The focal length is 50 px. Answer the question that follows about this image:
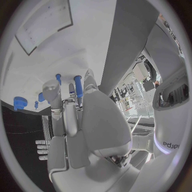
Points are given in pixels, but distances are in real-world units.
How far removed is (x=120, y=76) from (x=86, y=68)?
0.214 metres

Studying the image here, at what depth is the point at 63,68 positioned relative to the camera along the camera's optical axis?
0.098 meters

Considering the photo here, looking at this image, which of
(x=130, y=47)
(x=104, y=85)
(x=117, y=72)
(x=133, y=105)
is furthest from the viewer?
(x=133, y=105)

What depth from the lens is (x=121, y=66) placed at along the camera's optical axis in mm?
188

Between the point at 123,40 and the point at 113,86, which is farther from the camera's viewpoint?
the point at 113,86

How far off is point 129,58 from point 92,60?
153 mm

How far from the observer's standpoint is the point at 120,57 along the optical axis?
0.144 metres

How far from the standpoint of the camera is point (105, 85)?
28.8 centimetres

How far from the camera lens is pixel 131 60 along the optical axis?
0.177 metres

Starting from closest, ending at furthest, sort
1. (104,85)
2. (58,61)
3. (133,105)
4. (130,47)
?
(58,61) < (130,47) < (104,85) < (133,105)

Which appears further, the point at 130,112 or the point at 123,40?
the point at 130,112

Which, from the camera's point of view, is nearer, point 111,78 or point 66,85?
point 66,85

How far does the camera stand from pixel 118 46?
0.106 meters

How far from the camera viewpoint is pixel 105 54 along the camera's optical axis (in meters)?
0.115

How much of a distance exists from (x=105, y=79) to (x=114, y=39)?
15.0 centimetres

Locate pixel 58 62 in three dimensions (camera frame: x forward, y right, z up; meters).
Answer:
(0.081, -0.068, 0.050)

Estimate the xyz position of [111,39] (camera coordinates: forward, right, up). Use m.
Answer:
(0.084, 0.037, 0.094)

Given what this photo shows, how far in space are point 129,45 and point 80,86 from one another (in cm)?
16.9

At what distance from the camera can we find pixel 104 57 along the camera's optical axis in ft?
0.405

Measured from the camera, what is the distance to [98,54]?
0.108 m

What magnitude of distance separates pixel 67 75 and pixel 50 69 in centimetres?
4.3

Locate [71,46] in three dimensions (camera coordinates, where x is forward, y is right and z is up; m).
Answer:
(0.070, -0.037, 0.065)

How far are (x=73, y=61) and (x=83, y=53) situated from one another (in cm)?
2.3
